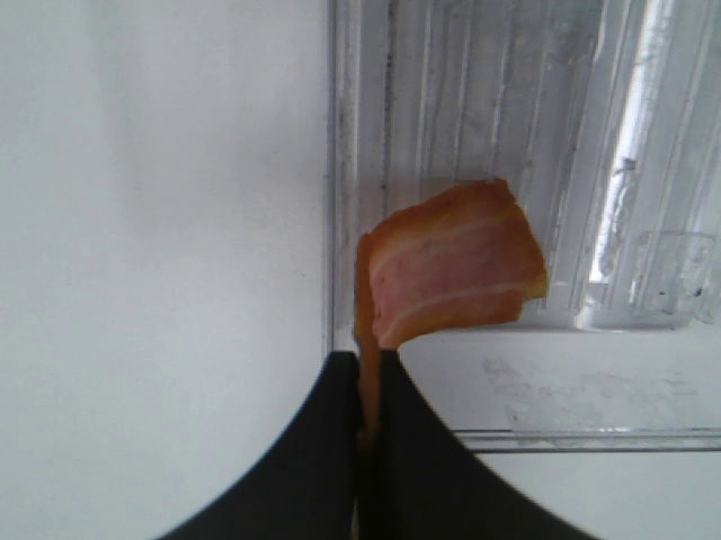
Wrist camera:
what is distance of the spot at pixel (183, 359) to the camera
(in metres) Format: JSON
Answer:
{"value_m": 0.192}
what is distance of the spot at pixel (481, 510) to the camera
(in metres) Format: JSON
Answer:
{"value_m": 0.064}
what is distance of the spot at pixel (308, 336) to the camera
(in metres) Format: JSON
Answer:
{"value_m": 0.191}
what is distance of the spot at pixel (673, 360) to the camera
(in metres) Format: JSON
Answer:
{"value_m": 0.200}
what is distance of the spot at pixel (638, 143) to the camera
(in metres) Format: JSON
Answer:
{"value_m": 0.168}
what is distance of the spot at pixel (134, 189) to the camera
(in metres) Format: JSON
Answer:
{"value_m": 0.168}
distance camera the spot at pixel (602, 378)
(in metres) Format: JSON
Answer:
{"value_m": 0.174}
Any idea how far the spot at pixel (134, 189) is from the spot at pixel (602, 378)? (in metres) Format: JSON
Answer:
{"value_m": 0.154}
